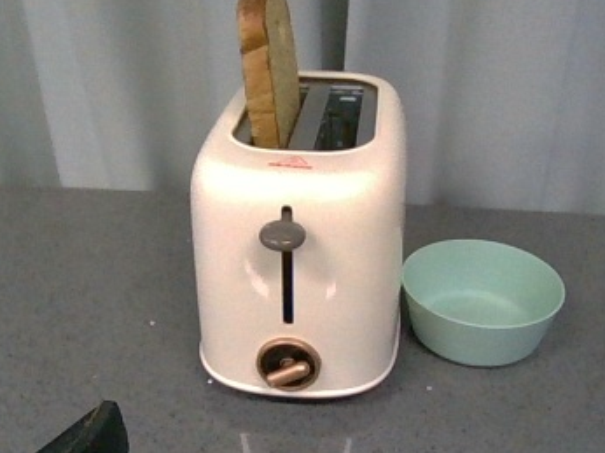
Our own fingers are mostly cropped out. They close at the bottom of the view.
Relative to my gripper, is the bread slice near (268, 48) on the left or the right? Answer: left
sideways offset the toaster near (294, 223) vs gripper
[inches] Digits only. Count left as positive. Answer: 1
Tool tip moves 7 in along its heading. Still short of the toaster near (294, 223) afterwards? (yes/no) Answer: Yes
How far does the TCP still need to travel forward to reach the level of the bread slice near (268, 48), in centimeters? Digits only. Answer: 36
